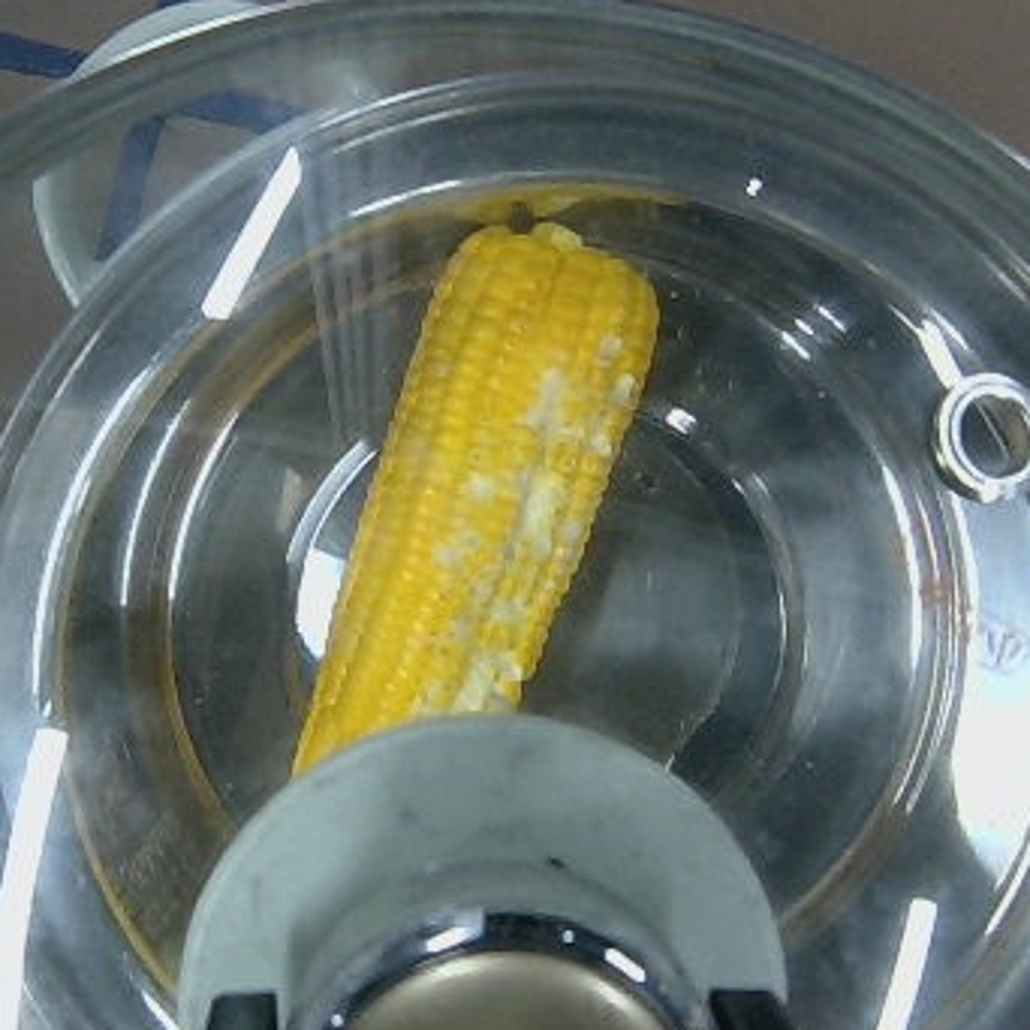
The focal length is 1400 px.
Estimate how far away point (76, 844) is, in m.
0.28
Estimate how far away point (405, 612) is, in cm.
30.2
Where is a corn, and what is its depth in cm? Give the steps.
Location: (486, 504)
Opposite edges: (374, 483), (586, 550)
Size in pixels = sqrt((586 - 374)**2 + (550 - 483)**2) = 222 px
Physical size ~ 4.9 cm
Depth = focal length * physical size / size in pixels = 1400 * 4.9 / 222 = 30.9 cm
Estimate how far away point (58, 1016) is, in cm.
26.8
